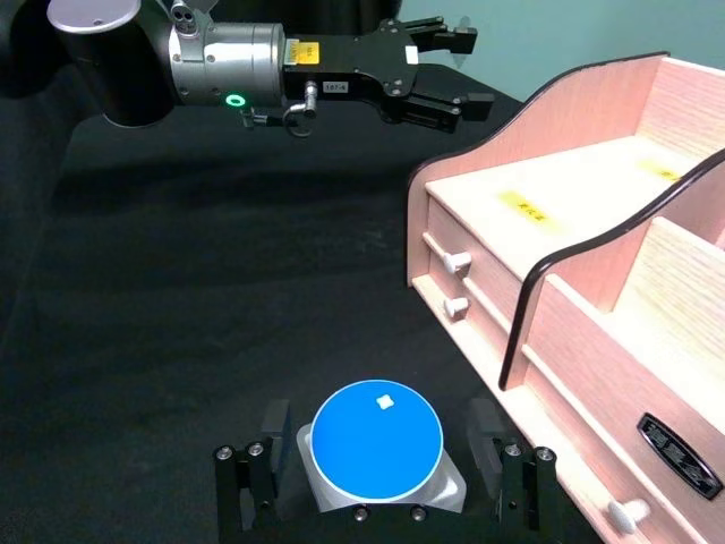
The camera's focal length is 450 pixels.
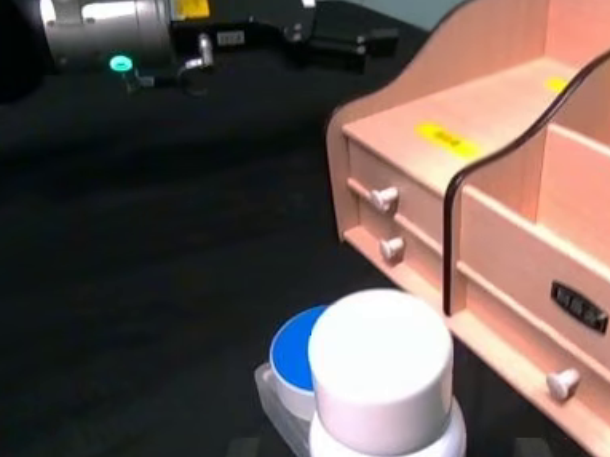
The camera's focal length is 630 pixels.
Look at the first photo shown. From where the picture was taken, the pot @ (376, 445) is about 17.4 cm away.
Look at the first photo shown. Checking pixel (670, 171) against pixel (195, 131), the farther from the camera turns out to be pixel (195, 131).
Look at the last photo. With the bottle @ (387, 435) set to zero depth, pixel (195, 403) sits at 18.4 cm.
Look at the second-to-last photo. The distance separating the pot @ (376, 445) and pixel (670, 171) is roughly 25.4 cm.
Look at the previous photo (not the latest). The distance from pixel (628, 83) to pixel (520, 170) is 9.6 cm.
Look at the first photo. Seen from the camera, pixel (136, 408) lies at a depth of 26.1 cm.
